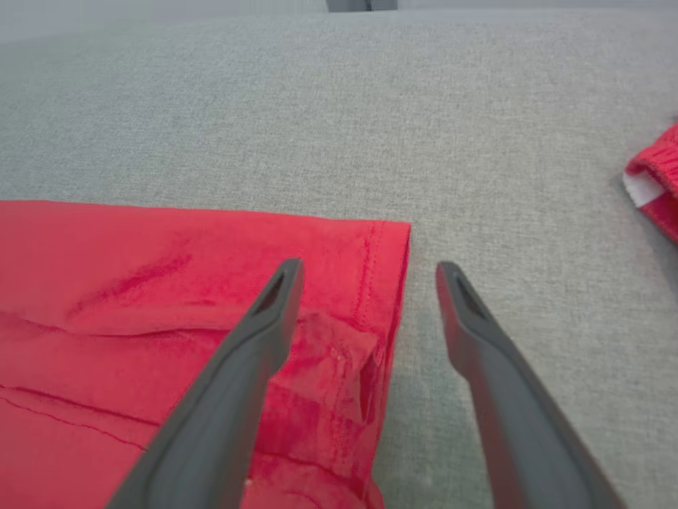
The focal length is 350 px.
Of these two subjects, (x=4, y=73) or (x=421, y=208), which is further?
(x=4, y=73)

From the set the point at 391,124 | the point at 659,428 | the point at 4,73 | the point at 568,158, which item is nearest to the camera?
the point at 659,428

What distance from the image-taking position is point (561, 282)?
146 millimetres

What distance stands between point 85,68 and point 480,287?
0.363m

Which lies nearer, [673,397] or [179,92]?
[673,397]

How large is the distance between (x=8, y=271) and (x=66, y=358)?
6.0 centimetres

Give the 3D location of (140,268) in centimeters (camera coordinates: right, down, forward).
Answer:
(-9.5, 0.6, 17.5)

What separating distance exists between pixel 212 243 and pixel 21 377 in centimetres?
11.1

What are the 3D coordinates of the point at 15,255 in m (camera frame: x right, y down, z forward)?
(-0.169, 0.001, 0.190)

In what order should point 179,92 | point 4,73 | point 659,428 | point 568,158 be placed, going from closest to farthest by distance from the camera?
point 659,428 < point 568,158 < point 179,92 < point 4,73

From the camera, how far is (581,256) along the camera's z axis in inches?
5.84

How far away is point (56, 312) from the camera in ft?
0.567

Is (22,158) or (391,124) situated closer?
(391,124)

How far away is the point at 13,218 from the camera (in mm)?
204

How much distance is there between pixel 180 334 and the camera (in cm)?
16.1

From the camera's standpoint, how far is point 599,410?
12.4 cm

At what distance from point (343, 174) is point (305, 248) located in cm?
5.3

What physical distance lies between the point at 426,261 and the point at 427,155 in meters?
0.064

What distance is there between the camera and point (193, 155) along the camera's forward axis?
0.220 metres

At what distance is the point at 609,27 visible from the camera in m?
0.215

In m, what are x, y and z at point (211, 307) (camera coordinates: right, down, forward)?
(-0.055, 0.023, 0.156)

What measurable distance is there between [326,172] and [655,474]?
0.196m

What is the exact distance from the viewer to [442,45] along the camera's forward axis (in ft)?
0.757
